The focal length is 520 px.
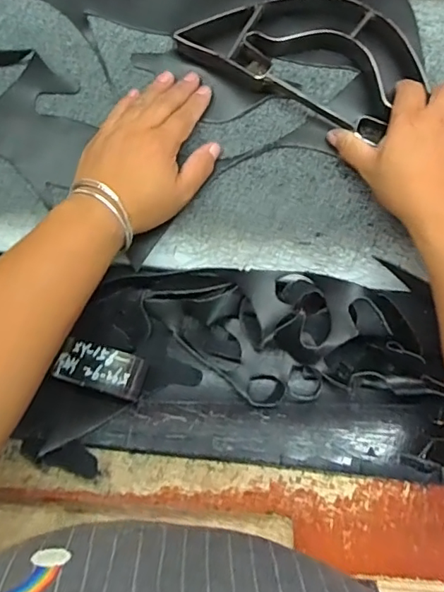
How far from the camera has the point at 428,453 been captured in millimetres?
444

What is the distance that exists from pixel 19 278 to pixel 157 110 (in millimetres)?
179

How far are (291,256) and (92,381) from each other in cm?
18.9

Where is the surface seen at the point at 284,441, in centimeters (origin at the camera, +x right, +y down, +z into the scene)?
(5.2, 11.2, 44.8)

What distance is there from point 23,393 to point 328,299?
0.237m

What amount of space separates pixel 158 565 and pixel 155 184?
252 mm

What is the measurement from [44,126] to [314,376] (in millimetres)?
324

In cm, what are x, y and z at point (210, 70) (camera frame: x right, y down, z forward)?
(-1.2, -20.8, 45.3)

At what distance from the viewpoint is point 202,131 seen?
1.480 ft

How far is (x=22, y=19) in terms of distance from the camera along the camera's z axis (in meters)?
0.470

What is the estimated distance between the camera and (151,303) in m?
0.467

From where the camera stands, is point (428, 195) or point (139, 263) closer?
point (428, 195)

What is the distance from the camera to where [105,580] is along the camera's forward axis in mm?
249

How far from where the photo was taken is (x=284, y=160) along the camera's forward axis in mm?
450

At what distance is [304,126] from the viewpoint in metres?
0.451

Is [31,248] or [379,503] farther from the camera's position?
[379,503]

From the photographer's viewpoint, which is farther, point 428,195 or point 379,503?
point 379,503

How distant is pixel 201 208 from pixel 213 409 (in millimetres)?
168

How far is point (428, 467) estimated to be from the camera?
44.2 centimetres

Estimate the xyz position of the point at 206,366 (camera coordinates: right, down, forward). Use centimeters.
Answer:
(-1.2, 5.7, 47.3)

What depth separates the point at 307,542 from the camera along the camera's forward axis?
450 mm
